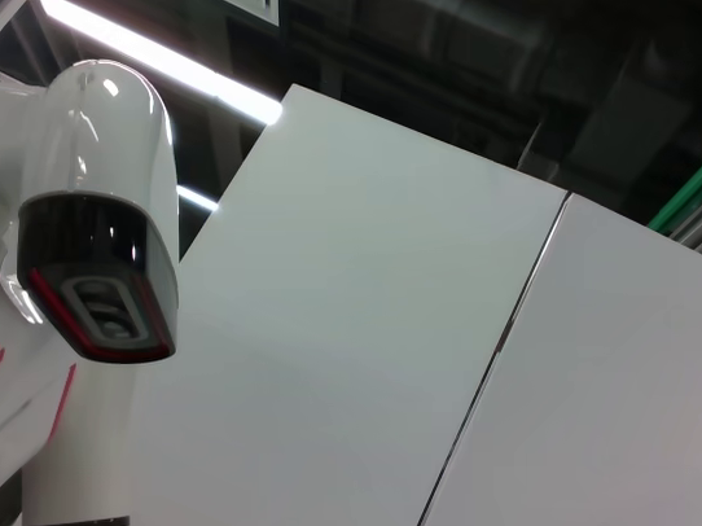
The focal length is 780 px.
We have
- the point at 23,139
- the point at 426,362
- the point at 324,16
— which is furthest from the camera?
the point at 324,16

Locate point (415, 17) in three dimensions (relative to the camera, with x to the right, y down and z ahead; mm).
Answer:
(258, -989, 3188)

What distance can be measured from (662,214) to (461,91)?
0.972 meters

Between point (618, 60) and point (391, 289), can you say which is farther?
point (618, 60)

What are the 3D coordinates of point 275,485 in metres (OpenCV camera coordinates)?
(-0.084, 0.246, 0.866)

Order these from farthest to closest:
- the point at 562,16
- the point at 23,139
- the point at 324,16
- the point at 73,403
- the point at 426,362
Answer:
the point at 324,16, the point at 562,16, the point at 426,362, the point at 73,403, the point at 23,139

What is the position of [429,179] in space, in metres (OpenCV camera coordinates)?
(0.101, -0.108, 1.014)

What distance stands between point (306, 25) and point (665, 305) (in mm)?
2851

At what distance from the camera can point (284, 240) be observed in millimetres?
979

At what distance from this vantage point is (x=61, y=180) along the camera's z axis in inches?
11.06

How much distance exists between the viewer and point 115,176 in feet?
0.956

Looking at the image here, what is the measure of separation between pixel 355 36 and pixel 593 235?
2647 millimetres

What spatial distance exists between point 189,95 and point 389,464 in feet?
11.807

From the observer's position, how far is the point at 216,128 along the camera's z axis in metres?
4.387

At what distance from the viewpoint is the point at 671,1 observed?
8.706ft

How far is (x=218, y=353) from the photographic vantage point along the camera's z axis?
921mm

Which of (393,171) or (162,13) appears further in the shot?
(162,13)

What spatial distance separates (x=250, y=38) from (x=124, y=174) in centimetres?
366.7

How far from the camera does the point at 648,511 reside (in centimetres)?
87.3

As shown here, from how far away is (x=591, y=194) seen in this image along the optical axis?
3588 mm

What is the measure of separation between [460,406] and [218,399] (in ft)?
0.916

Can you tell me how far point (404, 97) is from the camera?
3.639 metres

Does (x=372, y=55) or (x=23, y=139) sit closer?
(x=23, y=139)
